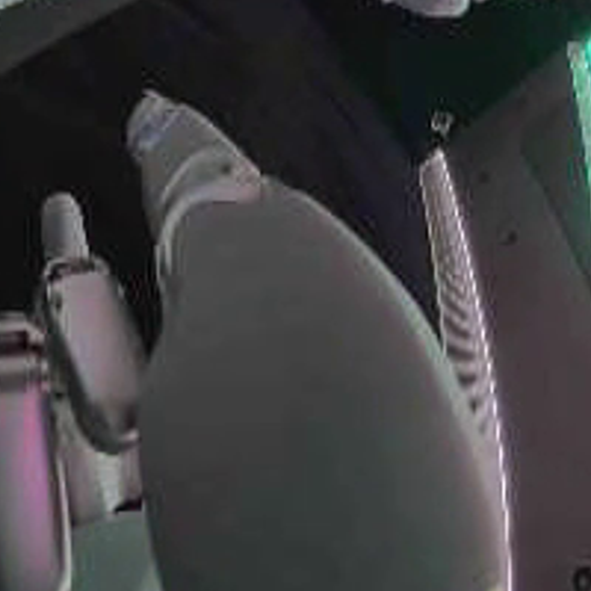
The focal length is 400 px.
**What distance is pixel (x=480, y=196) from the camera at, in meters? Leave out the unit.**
2.47

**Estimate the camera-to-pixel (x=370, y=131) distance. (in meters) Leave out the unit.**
2.37

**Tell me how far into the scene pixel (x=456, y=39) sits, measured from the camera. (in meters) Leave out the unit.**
2.52

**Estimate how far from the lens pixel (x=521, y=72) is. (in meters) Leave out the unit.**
2.65

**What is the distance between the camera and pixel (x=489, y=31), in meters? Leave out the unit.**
2.51

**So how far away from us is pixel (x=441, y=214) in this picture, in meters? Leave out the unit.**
2.56

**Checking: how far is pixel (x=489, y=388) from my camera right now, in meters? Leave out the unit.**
1.76

